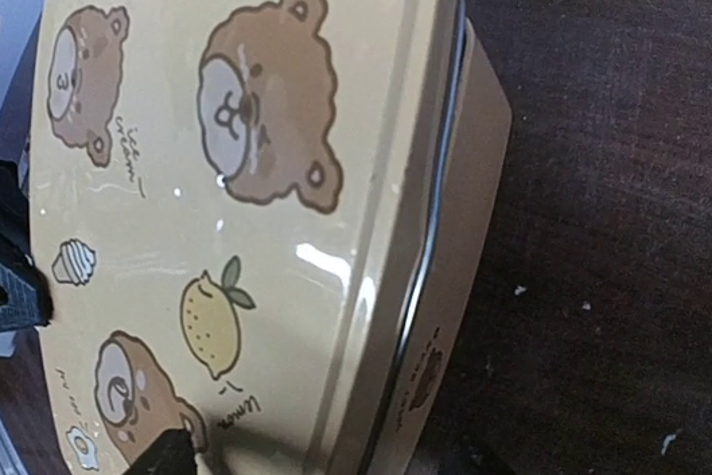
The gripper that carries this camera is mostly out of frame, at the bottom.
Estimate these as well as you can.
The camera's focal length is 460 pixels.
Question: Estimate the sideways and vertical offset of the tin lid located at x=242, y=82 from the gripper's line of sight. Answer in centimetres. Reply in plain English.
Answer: Translate 1.4 centimeters left and 7.5 centimeters up.

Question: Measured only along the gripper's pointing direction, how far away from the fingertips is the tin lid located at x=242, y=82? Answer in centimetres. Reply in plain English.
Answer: Looks like 2.2 centimeters.

